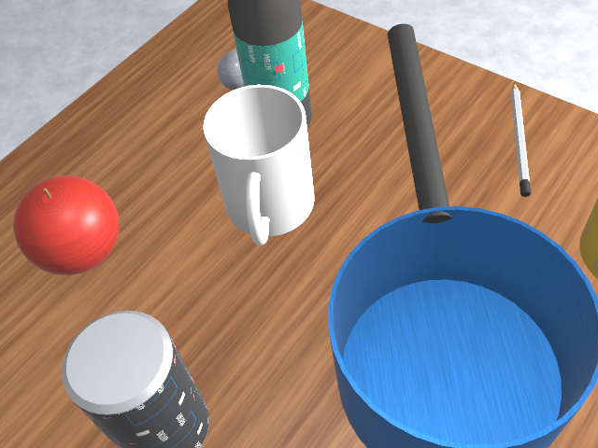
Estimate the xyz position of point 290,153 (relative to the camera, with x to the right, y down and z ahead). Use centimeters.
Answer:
(-0.7, -5.4, 51.8)

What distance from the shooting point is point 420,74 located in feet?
1.734

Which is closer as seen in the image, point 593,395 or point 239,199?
point 593,395

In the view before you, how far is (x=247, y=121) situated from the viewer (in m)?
0.582

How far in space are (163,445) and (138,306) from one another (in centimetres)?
14.8

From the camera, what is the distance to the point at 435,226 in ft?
1.607

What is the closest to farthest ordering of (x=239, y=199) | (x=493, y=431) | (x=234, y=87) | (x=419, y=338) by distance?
1. (x=493, y=431)
2. (x=419, y=338)
3. (x=239, y=199)
4. (x=234, y=87)

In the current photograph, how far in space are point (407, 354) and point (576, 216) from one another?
0.197 m

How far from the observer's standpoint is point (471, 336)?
0.516 m

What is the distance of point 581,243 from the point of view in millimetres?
546

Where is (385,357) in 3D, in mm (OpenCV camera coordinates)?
(65, 101, 512)

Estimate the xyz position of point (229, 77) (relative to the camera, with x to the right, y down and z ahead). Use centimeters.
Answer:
(-6.9, -14.5, 67.1)

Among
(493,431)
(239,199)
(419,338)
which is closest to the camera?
(493,431)

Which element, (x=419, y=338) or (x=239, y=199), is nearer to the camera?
(x=419, y=338)

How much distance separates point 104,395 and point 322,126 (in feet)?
1.182

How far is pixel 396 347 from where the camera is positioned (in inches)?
20.30

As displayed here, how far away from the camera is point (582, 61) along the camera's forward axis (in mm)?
1747

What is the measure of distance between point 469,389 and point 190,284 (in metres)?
0.238

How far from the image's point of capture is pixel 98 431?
50.1 centimetres

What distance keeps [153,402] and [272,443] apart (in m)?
0.124

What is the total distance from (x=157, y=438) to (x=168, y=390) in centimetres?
4.5

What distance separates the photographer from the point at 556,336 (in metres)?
0.493
